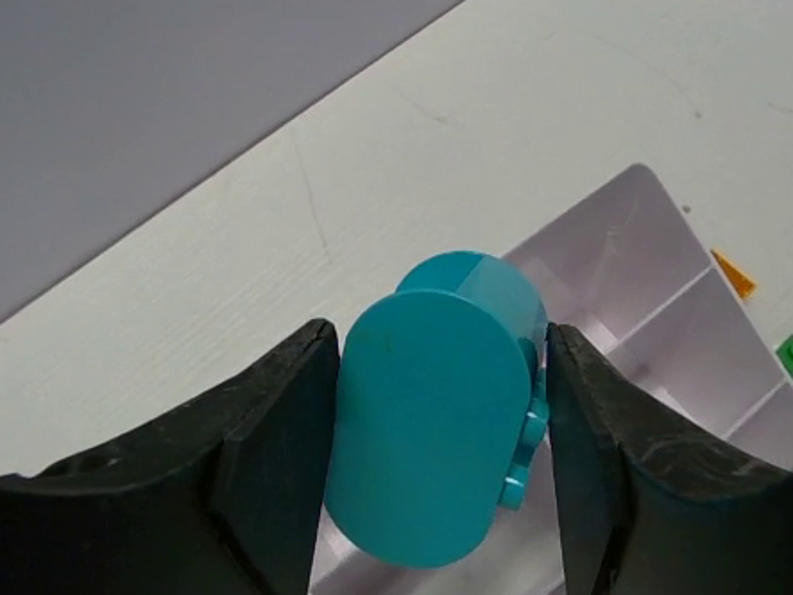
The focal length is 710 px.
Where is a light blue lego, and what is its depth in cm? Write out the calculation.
Position in the image: (437, 425)
Edges: (423, 567), (461, 252)
Size in pixels = sqrt((461 - 423)**2 + (567 - 252)**2) = 317 px
Physical size ~ 7.0 cm
Depth = focal length * physical size / size in pixels = 710 * 7.0 / 317 = 15.7 cm
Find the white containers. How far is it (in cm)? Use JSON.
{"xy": [661, 273], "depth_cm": 30.7}
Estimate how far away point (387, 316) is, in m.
0.141
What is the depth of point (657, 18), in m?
0.493
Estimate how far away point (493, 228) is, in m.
0.415
